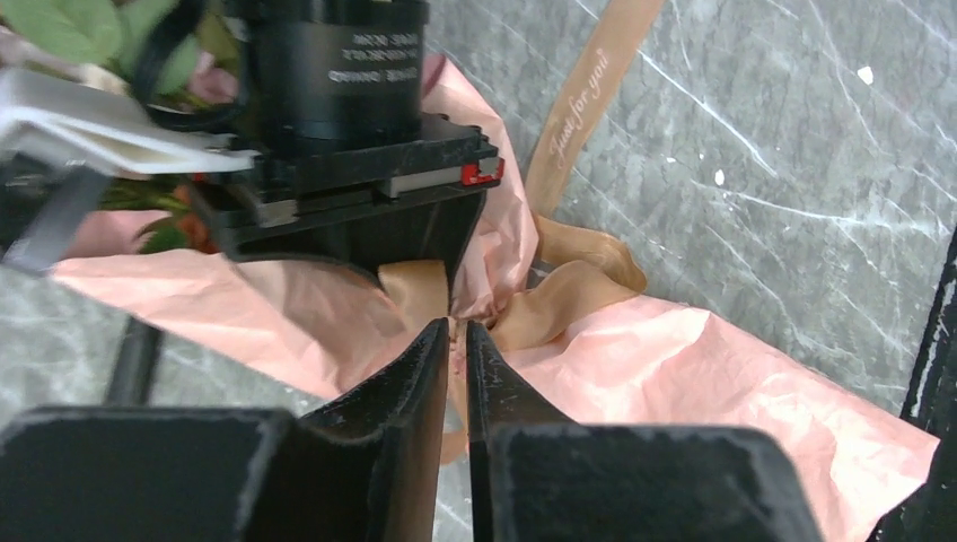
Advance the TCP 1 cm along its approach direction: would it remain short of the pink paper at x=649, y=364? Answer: Yes.
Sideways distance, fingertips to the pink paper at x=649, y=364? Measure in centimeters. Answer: Best guess: 8.0 cm right.
